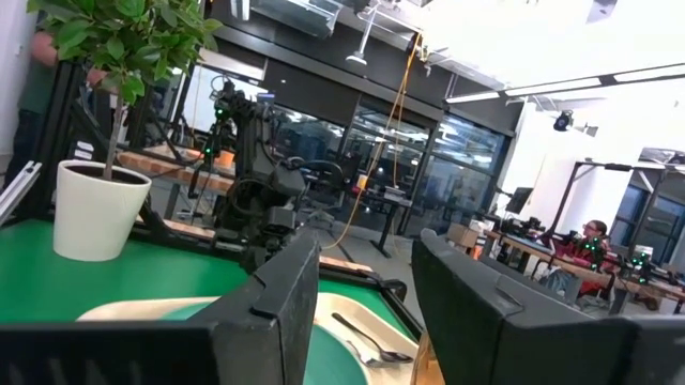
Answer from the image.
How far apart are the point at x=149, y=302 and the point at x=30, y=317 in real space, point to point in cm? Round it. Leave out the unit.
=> 12
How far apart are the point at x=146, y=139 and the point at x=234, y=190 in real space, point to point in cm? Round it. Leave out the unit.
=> 130
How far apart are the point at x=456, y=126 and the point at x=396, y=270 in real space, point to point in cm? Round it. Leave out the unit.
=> 191
